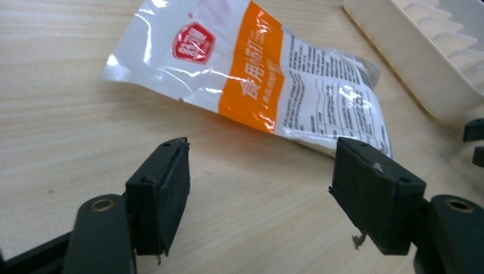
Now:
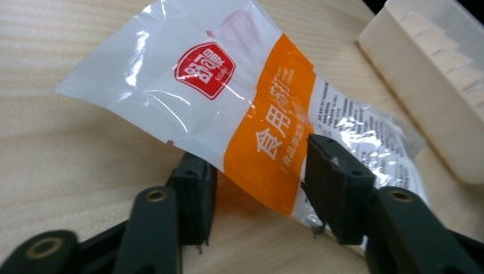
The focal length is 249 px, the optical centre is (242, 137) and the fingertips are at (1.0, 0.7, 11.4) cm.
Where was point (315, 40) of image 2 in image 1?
[300, 5]
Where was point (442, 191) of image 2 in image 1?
[412, 123]
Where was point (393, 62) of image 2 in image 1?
[372, 20]
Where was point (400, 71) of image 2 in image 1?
[378, 27]
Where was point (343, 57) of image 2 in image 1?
[327, 19]
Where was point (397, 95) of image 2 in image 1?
[378, 49]
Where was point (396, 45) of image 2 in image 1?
[374, 4]
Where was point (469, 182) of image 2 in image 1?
[440, 117]
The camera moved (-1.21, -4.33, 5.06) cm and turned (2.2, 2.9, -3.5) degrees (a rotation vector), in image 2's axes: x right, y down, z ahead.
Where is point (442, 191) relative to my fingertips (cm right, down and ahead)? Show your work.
Same point in image 1: (412, 123)
Lens distortion: small
With the camera's turn undone = (412, 123) rotated by (-2.2, -2.9, 3.5) degrees = (394, 143)
Parallax in x = 394 − 442 = -48 px
Pixels from centre = 394 − 242 = 152 px
Depth = (focal length × move right − pixels from centre × move ahead) / parallax = (249 × (-1.21) − 152 × 5.06) / (-48) = (-301.29 − 769.12) / (-48) = -1070.41 / (-48) = 22.3 cm
Right of the camera ≈ 18.2 cm
Down from the camera ≈ 4.9 cm
From the fingertips = (right, down, depth) − fingertips = (18.2, 4.9, 22.3) − (1.0, 0.7, 11.4) = (17.2, 4.2, 10.9) cm
If I closed now, would that point be between the fingertips? no
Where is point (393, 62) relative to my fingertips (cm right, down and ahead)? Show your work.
Same point in image 1: (372, 20)
Lens distortion: small
With the camera's turn undone = (372, 20) rotated by (-2.2, -2.9, 3.5) degrees = (361, 42)
Parallax in x = 361 − 393 = -32 px
Pixels from centre = 361 − 242 = 119 px
Depth = (focal length × move right − pixels from centre × move ahead) / parallax = (249 × (-1.21) − 119 × 5.06) / (-32) = (-301.29 − 602.14) / (-32) = -903.43 / (-32) = 28.2 cm
Right of the camera ≈ 17.3 cm
Down from the camera ≈ -8.6 cm
From the fingertips = (right, down, depth) − fingertips = (17.3, -8.6, 28.2) − (1.0, 0.7, 11.4) = (16.3, -9.3, 16.8) cm
If I closed now, would that point be between the fingertips? no
